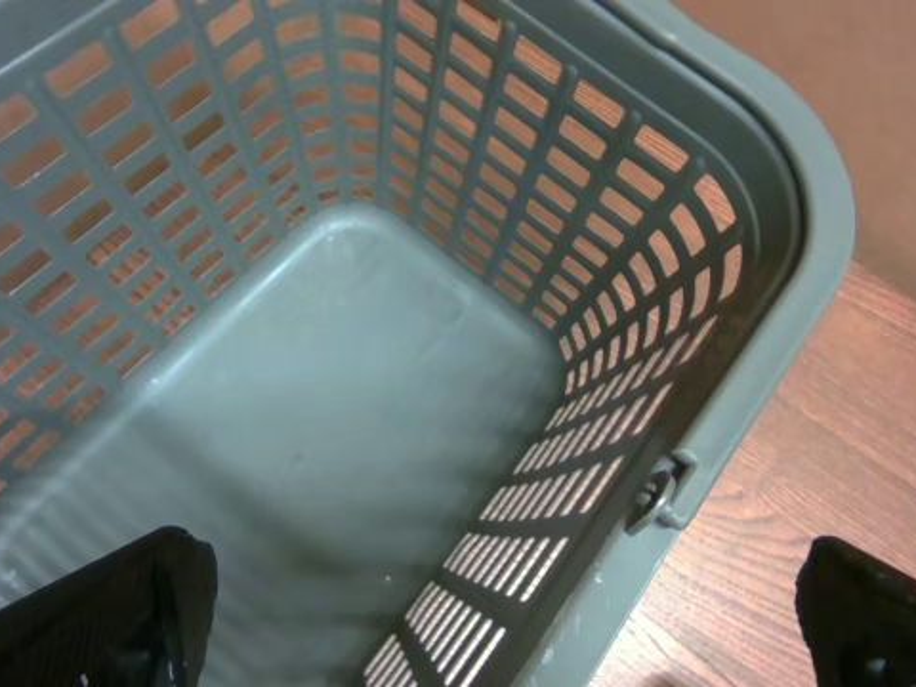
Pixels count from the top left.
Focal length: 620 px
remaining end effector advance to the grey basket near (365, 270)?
36.9 cm ahead.
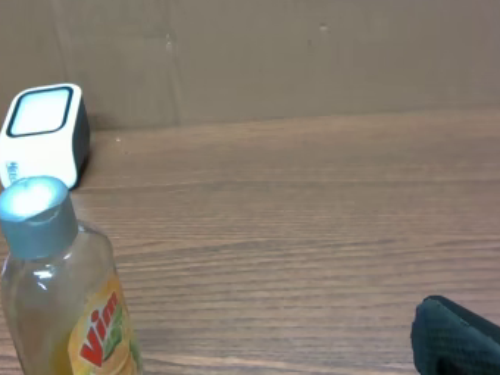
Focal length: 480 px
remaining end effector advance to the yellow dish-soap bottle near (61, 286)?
9.4 cm ahead.
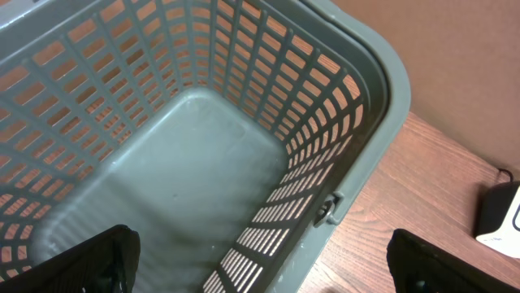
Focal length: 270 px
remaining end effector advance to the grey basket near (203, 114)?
37.2 cm ahead.
